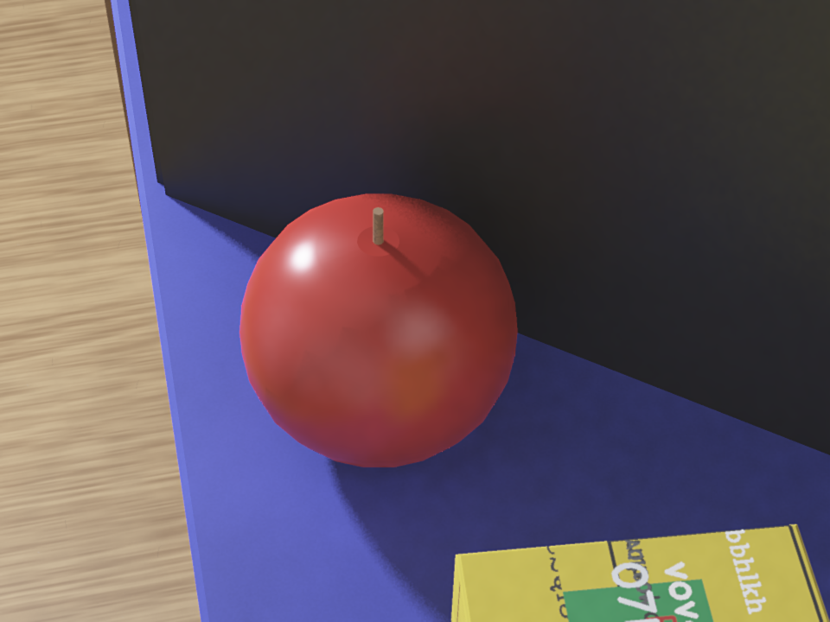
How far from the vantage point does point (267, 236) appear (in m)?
0.453

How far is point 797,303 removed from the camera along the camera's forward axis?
1.212ft

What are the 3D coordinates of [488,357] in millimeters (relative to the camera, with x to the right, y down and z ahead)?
(18, 11, 363)

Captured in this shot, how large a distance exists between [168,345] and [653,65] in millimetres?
164

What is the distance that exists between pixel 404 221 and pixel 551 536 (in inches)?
3.55

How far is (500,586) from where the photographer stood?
27.9cm

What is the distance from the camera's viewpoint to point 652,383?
0.416 m

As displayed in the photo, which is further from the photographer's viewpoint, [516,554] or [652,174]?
[652,174]

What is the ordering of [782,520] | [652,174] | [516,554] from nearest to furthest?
[516,554] < [652,174] < [782,520]

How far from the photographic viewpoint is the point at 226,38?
1.319 feet

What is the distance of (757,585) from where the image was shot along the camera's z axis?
0.280 metres

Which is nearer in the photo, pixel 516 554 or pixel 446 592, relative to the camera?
pixel 516 554

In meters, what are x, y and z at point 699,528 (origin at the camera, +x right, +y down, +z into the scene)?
(0.074, 0.056, 0.386)

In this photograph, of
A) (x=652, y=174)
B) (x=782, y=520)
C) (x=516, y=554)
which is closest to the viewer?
(x=516, y=554)

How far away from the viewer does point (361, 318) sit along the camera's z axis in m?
0.351

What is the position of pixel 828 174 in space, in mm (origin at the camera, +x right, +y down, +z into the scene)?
(94, -31, 338)

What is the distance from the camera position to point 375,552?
0.380 meters

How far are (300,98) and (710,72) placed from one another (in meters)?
0.120

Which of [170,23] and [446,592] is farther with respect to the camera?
[170,23]

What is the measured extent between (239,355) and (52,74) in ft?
4.203

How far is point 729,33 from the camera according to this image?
0.324 metres

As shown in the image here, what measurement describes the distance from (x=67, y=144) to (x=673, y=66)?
1.290m

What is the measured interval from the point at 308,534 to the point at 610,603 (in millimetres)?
124
